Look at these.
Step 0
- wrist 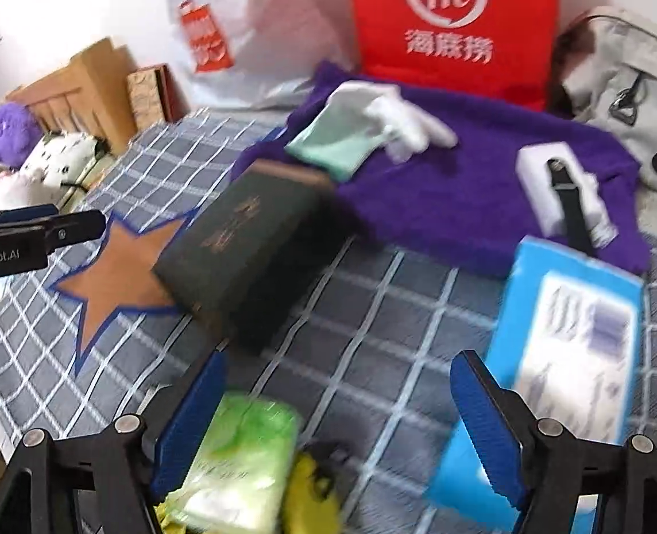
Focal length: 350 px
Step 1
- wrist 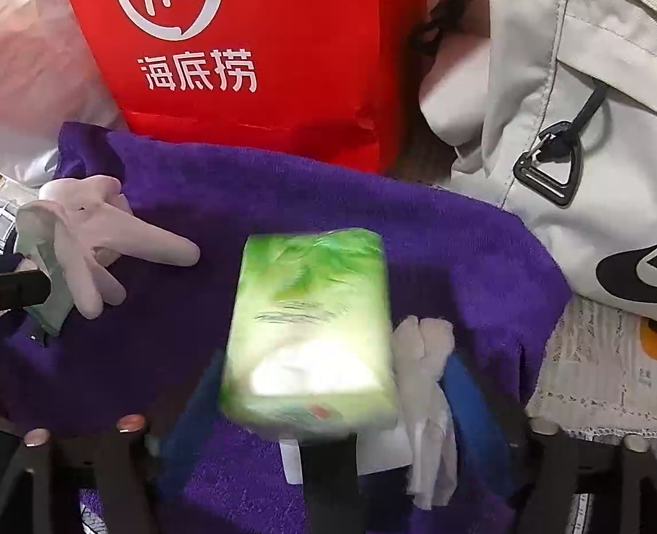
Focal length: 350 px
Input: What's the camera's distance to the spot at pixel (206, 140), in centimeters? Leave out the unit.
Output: 22.3
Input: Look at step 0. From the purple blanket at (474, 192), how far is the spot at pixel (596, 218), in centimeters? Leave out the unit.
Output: 11.2
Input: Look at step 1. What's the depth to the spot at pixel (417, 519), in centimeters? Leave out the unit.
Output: 11.3
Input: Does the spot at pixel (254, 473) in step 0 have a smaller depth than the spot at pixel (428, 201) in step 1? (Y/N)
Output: Y.
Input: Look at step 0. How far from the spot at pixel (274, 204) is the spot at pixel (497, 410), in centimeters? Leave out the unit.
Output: 19.1
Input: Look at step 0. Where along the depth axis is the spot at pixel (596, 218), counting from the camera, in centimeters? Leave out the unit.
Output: 21.6
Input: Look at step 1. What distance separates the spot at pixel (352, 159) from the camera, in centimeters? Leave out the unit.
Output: 19.8
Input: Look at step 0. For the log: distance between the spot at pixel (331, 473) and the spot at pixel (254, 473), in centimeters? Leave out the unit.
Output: 6.0
